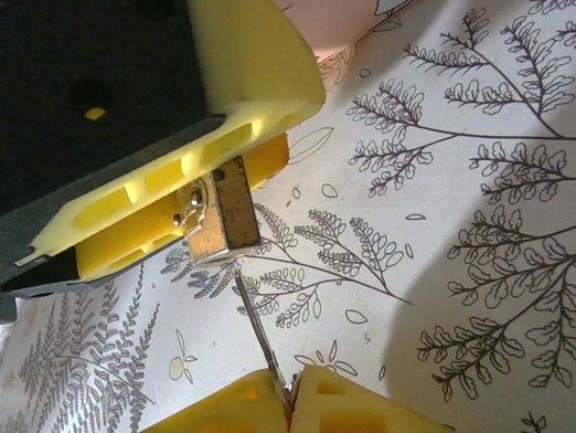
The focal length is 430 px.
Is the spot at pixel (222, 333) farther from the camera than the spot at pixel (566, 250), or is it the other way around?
the spot at pixel (222, 333)

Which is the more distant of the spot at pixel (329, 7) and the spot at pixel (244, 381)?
the spot at pixel (329, 7)

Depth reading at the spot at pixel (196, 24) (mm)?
64 mm

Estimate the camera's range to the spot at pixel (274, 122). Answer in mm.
80 mm

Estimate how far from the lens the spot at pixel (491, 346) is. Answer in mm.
80 mm

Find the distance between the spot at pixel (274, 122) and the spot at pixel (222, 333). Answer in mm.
80 mm

